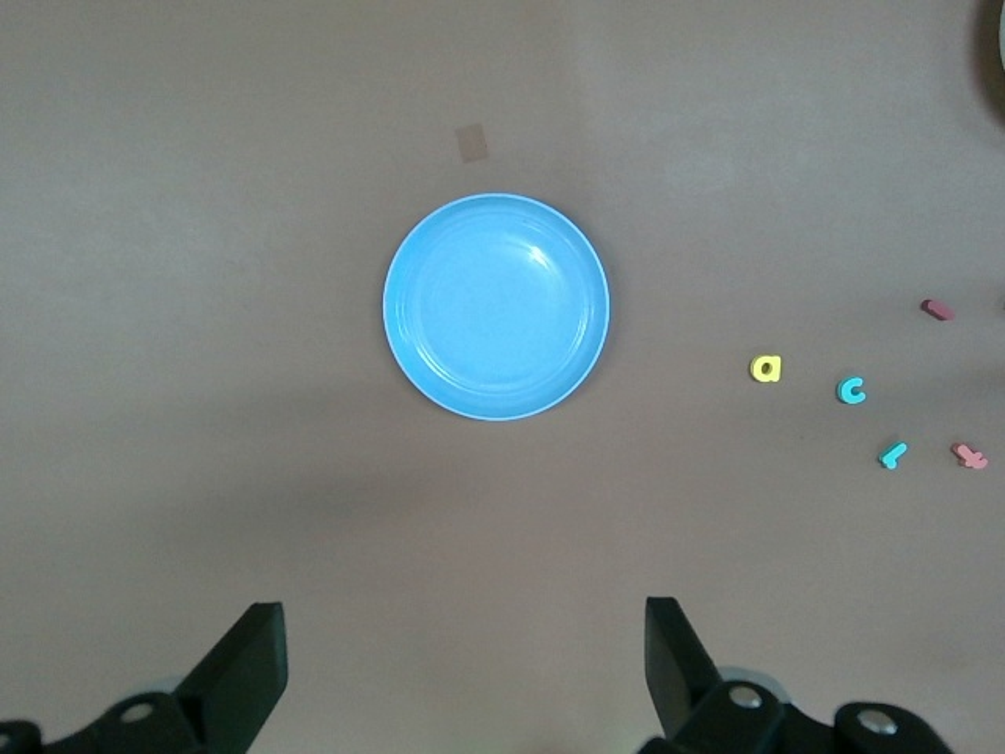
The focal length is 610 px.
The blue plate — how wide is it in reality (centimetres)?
19.8 cm
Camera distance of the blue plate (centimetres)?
55.0 cm
